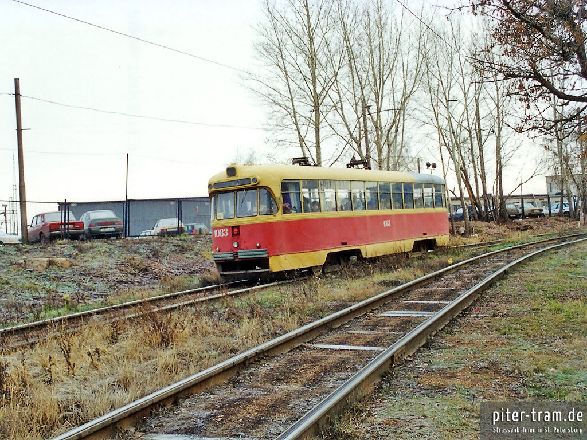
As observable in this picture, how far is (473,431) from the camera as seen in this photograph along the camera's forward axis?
4070 millimetres

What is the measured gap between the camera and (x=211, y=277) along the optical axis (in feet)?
50.9

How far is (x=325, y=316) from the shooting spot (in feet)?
28.6

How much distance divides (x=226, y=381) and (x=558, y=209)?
6292cm

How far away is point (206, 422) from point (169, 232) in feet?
72.8

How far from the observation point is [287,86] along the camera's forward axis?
1184 inches

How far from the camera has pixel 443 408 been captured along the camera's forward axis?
14.9ft

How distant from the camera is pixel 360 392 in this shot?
15.9 feet

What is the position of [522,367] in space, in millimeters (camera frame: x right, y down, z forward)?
(2203, 1420, 5566)

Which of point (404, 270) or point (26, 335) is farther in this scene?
point (404, 270)

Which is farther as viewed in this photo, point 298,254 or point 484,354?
point 298,254

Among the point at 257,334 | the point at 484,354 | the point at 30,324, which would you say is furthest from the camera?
the point at 30,324

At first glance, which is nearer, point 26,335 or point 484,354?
point 484,354

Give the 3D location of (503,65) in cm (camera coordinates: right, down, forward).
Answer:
(344, -254, 952)

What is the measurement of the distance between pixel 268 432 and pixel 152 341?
330 cm

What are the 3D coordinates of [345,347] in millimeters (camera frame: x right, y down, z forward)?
(616, 1497, 6793)

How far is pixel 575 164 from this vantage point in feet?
131

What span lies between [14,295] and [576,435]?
12.0 m

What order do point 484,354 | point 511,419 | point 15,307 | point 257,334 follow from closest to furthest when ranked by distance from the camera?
point 511,419
point 484,354
point 257,334
point 15,307

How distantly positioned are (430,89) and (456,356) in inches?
1168

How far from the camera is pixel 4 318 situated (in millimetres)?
10234

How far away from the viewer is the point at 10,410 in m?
4.66

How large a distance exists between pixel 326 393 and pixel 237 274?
924 cm
